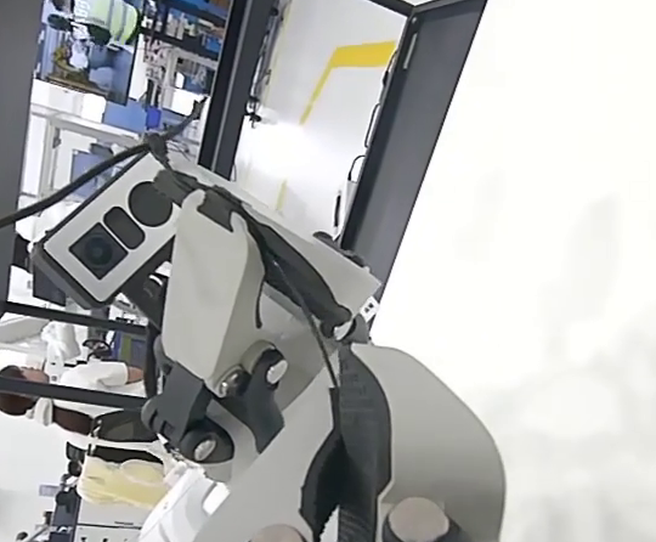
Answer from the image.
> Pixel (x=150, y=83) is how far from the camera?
11.8 feet
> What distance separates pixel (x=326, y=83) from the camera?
9.2 feet
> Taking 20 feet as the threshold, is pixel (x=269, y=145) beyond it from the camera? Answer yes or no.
no
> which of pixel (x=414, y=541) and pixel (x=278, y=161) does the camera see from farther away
pixel (x=278, y=161)
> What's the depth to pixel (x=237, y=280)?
0.4 feet
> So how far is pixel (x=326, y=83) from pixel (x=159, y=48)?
4.1 feet
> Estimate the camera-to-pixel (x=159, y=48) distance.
11.5 feet
